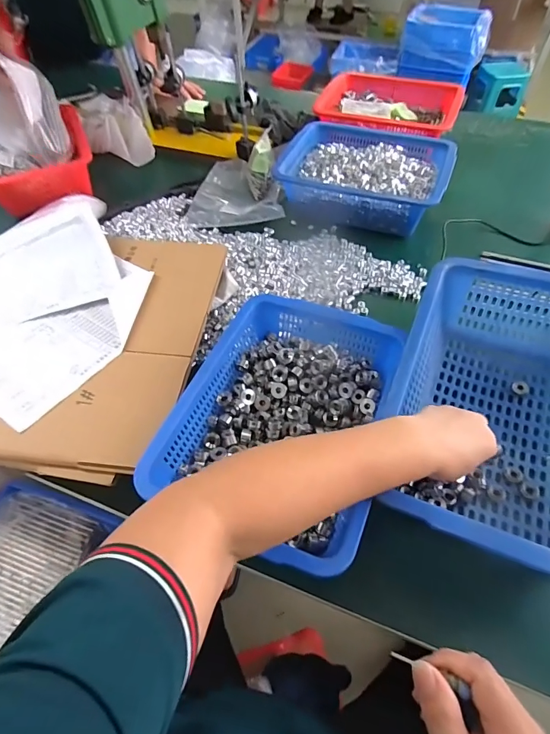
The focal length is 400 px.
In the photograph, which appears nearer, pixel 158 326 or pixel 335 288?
pixel 158 326

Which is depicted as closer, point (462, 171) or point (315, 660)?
point (315, 660)

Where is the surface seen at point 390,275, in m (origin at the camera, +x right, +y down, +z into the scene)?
(0.201, -0.159, 0.689)

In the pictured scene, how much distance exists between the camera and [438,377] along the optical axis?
0.554m

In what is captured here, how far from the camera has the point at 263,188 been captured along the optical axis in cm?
85.7

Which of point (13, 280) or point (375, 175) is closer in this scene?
point (13, 280)

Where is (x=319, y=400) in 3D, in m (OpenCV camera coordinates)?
(0.057, 0.044, 0.503)

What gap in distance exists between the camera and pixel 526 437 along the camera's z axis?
50.0 centimetres

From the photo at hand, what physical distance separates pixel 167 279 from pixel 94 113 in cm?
66.3

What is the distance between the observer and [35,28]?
126.7 centimetres

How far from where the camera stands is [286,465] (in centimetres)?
29.9

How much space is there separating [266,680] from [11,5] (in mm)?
1814

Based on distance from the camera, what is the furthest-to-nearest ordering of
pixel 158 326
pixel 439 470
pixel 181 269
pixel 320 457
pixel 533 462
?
pixel 181 269
pixel 158 326
pixel 533 462
pixel 439 470
pixel 320 457

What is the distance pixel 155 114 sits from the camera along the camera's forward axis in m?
0.983

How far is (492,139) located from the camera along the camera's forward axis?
3.332 ft

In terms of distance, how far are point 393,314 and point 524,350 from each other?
7.88 inches

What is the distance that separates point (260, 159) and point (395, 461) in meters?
0.722

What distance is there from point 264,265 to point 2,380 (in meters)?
0.428

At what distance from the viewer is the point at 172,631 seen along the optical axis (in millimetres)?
207

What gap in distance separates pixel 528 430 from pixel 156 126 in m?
1.052

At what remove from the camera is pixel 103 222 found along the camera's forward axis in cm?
81.3

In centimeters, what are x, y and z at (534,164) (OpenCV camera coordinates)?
(57.4, -44.8, 87.2)

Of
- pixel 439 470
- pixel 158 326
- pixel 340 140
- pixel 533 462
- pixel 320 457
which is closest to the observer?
pixel 320 457
